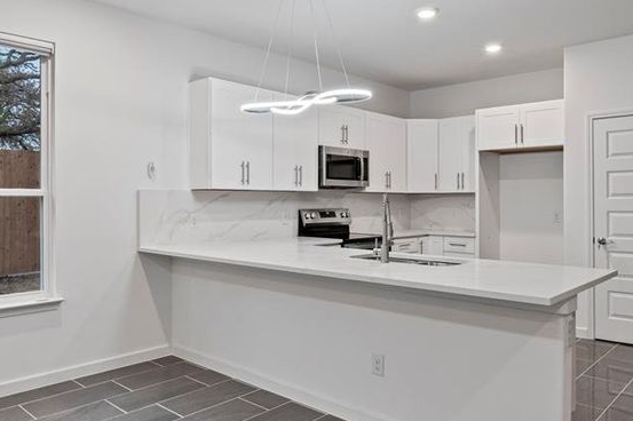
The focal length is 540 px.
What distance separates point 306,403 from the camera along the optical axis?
313cm

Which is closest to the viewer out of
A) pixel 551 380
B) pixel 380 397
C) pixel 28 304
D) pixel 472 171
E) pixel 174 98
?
pixel 551 380

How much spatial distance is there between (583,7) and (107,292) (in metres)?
3.94

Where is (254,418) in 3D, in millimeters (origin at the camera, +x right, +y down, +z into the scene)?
(-344, 1156, 2950)

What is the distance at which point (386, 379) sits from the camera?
274 cm

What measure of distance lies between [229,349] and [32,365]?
49.7 inches

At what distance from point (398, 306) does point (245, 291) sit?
4.04 feet

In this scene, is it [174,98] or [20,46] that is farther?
[174,98]

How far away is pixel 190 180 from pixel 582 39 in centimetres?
346

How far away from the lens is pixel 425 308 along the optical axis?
8.43 ft

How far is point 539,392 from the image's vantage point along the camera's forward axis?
7.23 ft

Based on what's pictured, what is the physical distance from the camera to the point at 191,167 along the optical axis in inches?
169

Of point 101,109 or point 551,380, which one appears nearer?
point 551,380

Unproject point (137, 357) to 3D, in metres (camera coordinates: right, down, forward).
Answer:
(-1.35, 1.11, 4.02)

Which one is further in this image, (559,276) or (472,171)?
(472,171)

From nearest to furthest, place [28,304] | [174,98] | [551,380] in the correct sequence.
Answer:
1. [551,380]
2. [28,304]
3. [174,98]

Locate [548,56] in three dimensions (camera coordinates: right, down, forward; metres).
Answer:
(2.18, -1.44, 5.05)

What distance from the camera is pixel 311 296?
10.1ft

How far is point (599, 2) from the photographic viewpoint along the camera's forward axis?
3.71 m

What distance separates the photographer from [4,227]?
11.3 ft

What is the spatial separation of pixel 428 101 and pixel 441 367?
15.2 feet

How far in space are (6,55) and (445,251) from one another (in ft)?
14.9

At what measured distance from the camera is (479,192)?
18.4 feet
